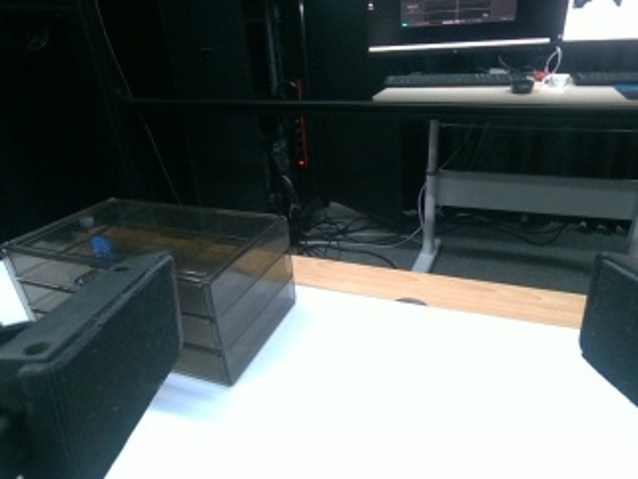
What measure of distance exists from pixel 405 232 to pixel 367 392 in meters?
1.821

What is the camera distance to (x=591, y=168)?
188.7 cm

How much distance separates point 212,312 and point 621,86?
131.2 cm

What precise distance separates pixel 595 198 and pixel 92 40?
5.706ft

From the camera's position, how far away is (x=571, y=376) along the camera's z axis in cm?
35.3

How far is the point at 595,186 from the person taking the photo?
1.535 meters

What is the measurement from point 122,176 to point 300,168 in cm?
103.7

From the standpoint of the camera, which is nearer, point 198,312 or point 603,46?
point 198,312

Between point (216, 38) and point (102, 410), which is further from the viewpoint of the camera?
point (216, 38)

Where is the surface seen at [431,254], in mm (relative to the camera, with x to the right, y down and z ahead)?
(494, 66, 1880)

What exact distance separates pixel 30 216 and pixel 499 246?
180.5 cm

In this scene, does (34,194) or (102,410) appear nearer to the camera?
(102,410)

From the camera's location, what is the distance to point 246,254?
14.54 inches

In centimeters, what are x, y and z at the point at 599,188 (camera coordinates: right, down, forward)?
(101.3, -18.4, 152.6)

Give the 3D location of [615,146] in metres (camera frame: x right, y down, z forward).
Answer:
(1.281, -0.401, 1.821)

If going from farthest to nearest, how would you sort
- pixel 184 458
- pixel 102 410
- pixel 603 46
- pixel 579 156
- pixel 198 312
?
1. pixel 579 156
2. pixel 603 46
3. pixel 198 312
4. pixel 184 458
5. pixel 102 410

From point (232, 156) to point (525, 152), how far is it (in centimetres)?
132.4

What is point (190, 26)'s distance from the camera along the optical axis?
1.335 meters

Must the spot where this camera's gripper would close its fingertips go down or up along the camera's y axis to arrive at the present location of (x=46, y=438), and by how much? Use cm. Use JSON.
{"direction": "down", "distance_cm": 1.9}

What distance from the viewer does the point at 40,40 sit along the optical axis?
3.991 ft

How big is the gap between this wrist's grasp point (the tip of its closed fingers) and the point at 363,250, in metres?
1.905

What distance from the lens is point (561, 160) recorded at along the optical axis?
6.301 ft

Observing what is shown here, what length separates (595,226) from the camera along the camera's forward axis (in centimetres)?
206.1

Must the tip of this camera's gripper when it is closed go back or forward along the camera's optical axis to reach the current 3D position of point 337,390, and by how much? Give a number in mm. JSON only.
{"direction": "forward", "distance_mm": 246}

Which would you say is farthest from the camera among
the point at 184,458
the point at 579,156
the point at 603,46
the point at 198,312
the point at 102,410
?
the point at 579,156

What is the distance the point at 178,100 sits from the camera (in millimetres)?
1320

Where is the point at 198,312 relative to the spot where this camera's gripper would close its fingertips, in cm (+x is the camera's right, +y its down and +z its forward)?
(-10.7, 5.1, 23.2)
